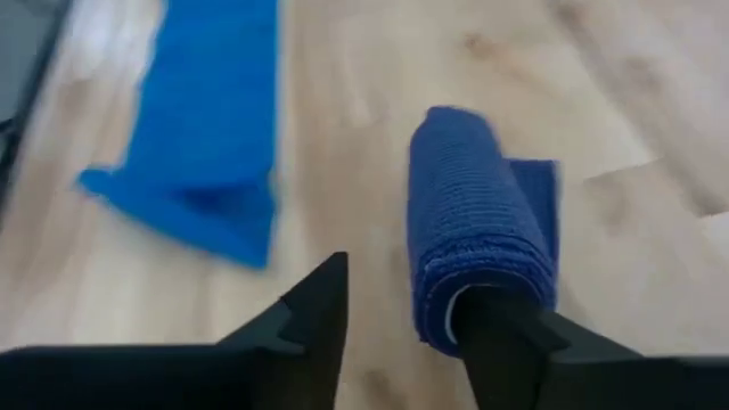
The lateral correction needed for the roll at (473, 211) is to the right.
